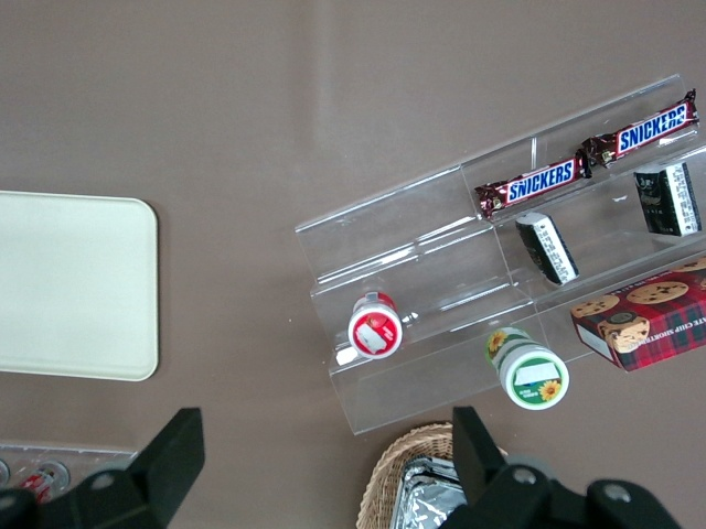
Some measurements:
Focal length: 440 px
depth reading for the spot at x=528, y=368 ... 344 mm
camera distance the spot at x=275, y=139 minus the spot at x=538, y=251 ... 116 mm
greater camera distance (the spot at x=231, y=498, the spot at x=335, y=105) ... the spot at x=231, y=498
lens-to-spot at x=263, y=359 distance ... 607 mm
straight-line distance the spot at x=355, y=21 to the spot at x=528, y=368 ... 447 mm
